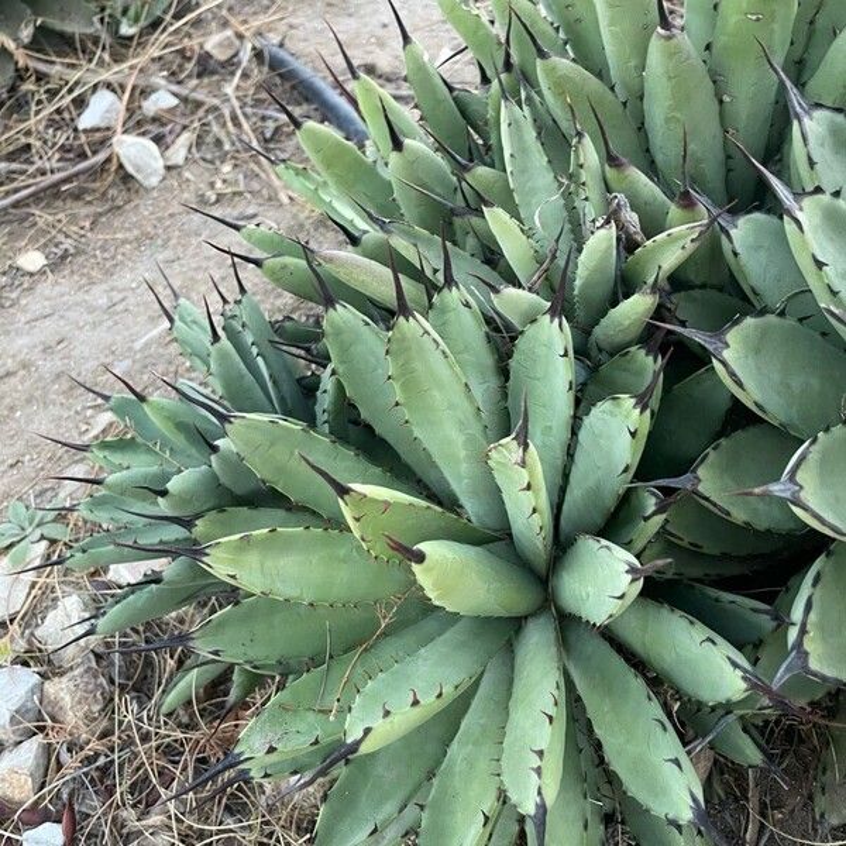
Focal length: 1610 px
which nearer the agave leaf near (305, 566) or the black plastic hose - the agave leaf
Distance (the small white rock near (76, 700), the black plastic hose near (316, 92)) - 716 mm
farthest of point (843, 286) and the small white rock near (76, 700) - the small white rock near (76, 700)
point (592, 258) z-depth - 957 mm
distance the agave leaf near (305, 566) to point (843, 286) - 341 mm
